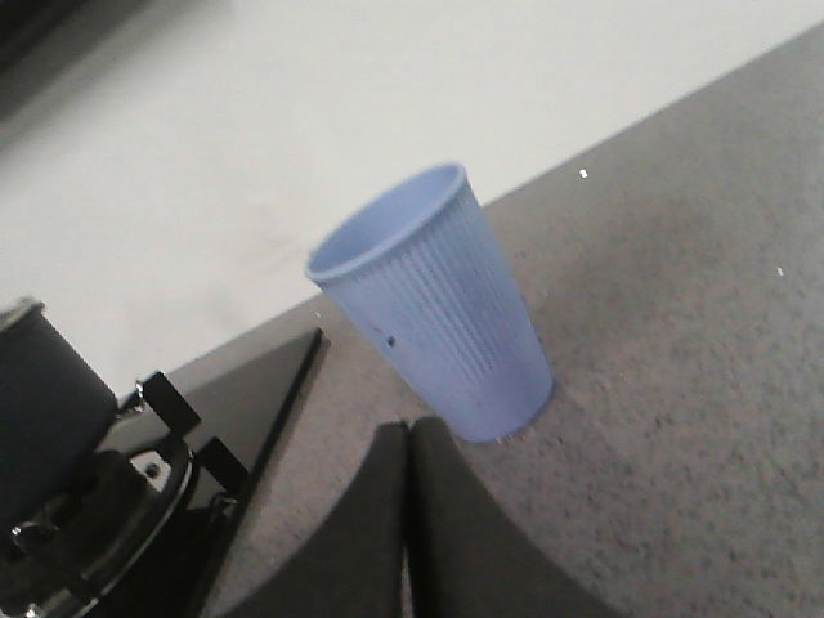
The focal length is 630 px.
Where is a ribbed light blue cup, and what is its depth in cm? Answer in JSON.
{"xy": [413, 269], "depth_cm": 24.3}
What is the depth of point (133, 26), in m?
0.540
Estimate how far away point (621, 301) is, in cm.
32.5
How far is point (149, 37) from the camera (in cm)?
54.2
